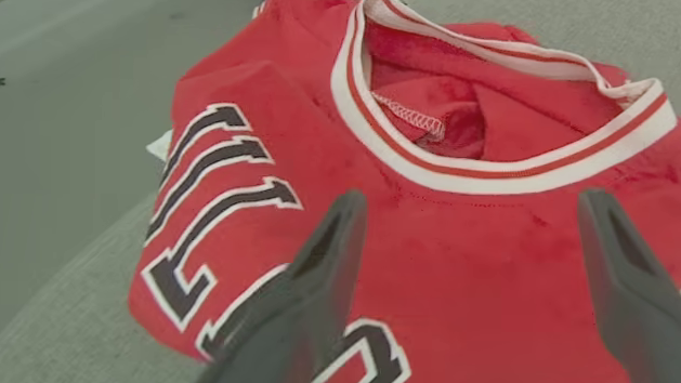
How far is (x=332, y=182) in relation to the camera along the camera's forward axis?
0.209m

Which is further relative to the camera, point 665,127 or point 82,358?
point 82,358

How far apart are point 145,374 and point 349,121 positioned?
0.431 feet

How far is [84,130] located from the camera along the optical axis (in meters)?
0.768

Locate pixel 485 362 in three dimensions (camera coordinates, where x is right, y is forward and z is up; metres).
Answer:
(0.045, 0.160, -0.055)

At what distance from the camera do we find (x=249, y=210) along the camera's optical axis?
187 millimetres

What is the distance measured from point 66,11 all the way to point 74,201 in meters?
0.374

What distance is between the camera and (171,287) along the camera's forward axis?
18.8 cm

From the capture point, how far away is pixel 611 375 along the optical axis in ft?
0.525

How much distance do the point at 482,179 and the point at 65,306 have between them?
190mm

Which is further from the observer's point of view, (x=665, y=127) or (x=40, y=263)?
(x=40, y=263)

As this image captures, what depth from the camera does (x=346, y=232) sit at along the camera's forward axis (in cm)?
9.8

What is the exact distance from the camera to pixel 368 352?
154 millimetres

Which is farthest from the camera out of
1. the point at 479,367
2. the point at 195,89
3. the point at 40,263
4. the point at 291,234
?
the point at 40,263

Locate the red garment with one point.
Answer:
[477, 264]

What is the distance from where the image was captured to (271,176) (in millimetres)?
200

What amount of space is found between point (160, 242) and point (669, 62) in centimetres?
32.9

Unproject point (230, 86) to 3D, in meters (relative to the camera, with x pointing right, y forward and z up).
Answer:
(-0.043, 0.225, 0.043)
